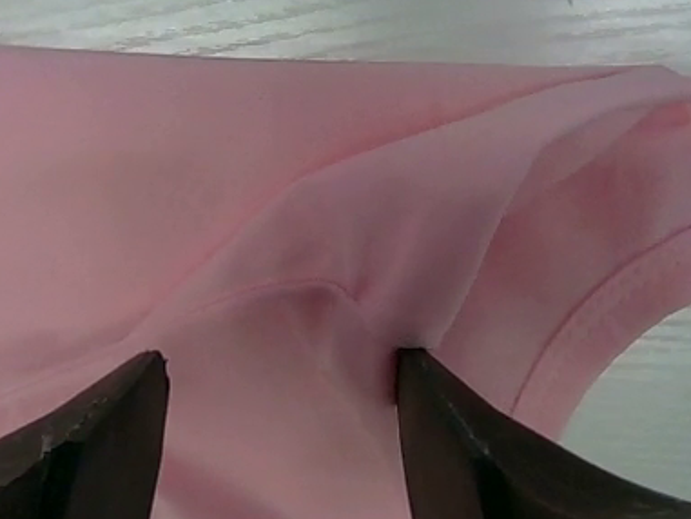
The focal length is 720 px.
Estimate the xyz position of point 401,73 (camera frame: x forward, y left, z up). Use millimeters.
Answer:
(155, -12, 40)

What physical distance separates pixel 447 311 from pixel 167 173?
73 millimetres

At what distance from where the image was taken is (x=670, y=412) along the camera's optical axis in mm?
174

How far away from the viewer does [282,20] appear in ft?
0.53

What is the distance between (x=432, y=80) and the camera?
0.506 ft

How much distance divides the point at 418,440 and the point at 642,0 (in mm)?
100

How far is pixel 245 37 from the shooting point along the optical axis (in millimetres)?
164

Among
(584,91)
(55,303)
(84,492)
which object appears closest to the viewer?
(84,492)

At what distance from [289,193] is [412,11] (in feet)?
0.15

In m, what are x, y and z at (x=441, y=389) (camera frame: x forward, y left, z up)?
(0.117, -0.015, -0.021)

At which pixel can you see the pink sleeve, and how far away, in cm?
[593,233], 15.8 cm

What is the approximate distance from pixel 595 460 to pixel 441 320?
5.8 centimetres

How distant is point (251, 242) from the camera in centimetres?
16.4

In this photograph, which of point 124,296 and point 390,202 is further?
point 124,296

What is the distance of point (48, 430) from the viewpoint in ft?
0.32

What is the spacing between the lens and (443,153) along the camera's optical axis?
0.498 feet

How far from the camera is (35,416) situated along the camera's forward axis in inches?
8.13

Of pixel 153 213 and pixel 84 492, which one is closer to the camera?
pixel 84 492
